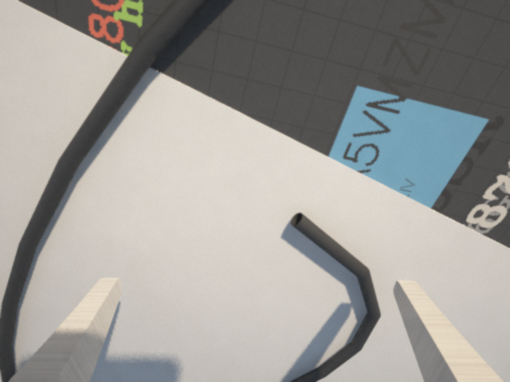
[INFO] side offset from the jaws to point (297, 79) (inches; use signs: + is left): -0.4
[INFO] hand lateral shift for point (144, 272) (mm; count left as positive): 44
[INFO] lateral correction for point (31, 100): left
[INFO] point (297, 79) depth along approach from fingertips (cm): 1.5
